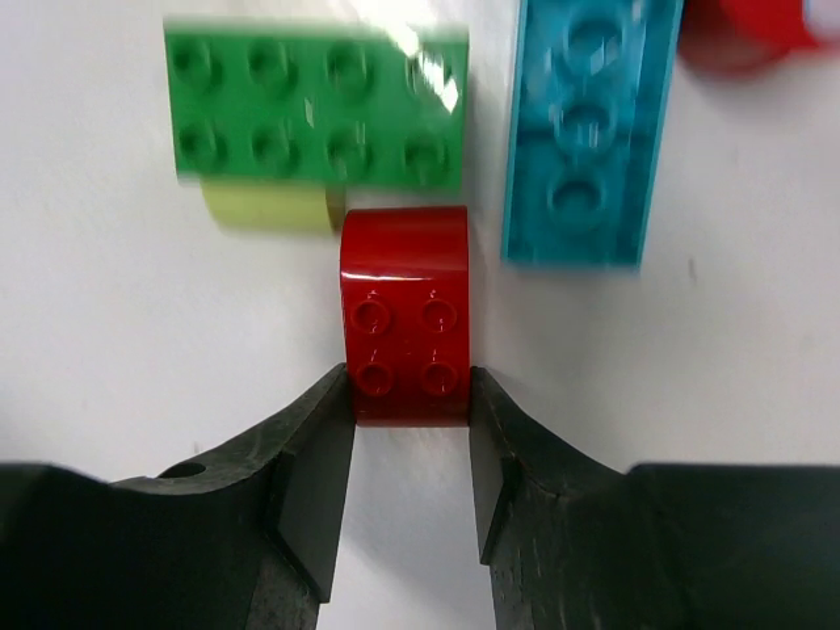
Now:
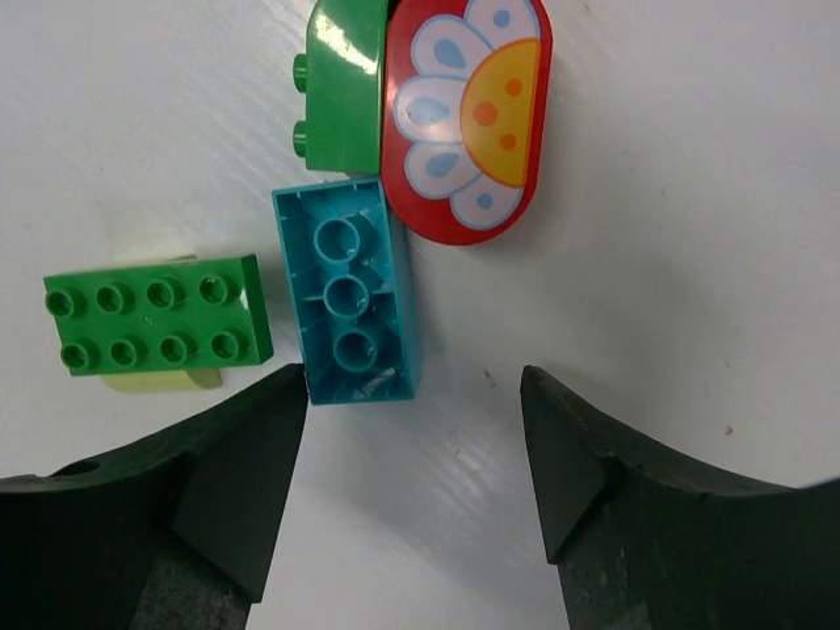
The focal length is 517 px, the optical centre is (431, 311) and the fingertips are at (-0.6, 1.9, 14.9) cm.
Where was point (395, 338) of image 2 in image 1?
[637, 196]
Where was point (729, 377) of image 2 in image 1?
out of view
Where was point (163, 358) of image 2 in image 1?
[326, 166]
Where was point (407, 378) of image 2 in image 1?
[637, 251]
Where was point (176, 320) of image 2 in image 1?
[354, 114]
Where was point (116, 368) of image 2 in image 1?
[252, 170]
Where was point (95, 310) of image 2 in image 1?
[237, 80]
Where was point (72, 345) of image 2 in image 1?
[194, 126]
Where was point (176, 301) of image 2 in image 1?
[366, 84]
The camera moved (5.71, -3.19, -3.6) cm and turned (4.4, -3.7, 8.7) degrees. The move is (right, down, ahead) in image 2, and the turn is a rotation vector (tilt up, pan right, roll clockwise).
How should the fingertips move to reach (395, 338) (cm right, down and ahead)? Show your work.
Match in image 1: (637, 196)
Lens distortion: small
Without the rotation = (637, 196) rotated by (-4.4, 3.7, -8.7) degrees = (656, 202)
Parallax in x = 656 − 395 = 261 px
Pixels from centre = 656 − 431 = 225 px
Depth = (focal length × move right − pixels from centre × move ahead) / parallax = (517 × 5.71 − 225 × (-3.6)) / 261 = (2952.07 − (-810)) / 261 = 3762.07 / 261 = 14.4 cm
Right of the camera = (x − centre x) × depth / focal length = (395 − 431) × 14.4 / 517 = -1.0 cm
Down from the camera = (y − centre y) × depth / focal length = (338 − 311) × 14.4 / 517 = 0.8 cm
From the fingertips = (right, down, depth) − fingertips = (-1.0, 0.8, 14.4) − (-0.6, 1.9, 14.9) = (-0.4, -1.1, -0.5) cm
Between the fingers? maybe
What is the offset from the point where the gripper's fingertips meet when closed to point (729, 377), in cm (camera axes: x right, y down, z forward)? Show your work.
Match in image 1: out of view, so can't triangulate
Depth by eye ≈ 15.6 cm
Right of the camera = (x − centre x) × depth / focal length = (729 − 431) × 15.6 / 517 = 9.0 cm
Down from the camera = (y − centre y) × depth / focal length = (377 − 311) × 15.6 / 517 = 2.0 cm
From the fingertips = (right, down, depth) − fingertips = (9.0, 2.0, 15.6) − (-0.6, 1.9, 14.9) = (9.6, 0.1, 0.7) cm
Between the fingers? no
